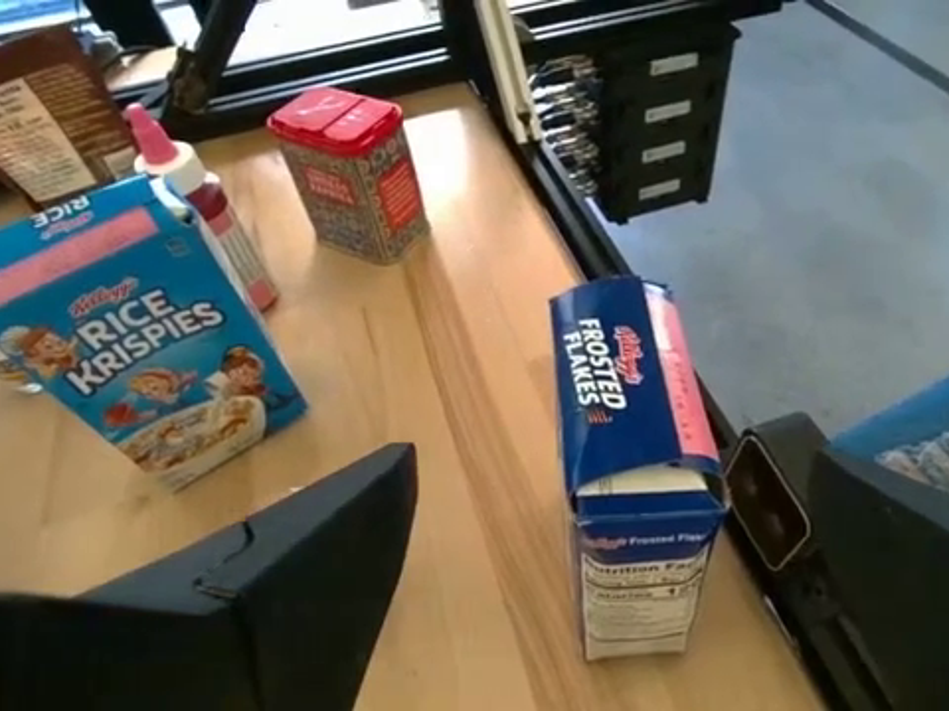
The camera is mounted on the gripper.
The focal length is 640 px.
Projected onto the approach axis, the distance from the fingertips to the box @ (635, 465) comes to 3.6 cm.
I need to move sideways to line up with the box, and the move is 0.9 cm to the right.
